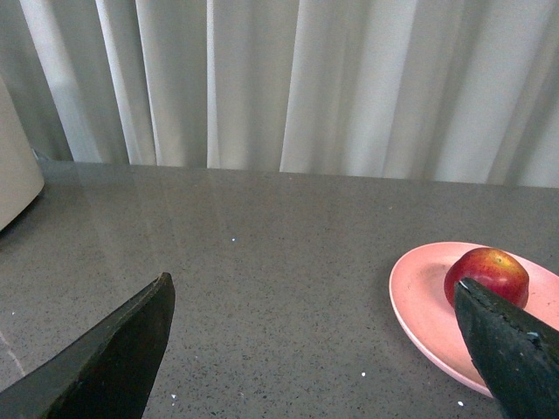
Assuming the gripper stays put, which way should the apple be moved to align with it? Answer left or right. left
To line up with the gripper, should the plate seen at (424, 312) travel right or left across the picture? left
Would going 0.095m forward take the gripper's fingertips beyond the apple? No.
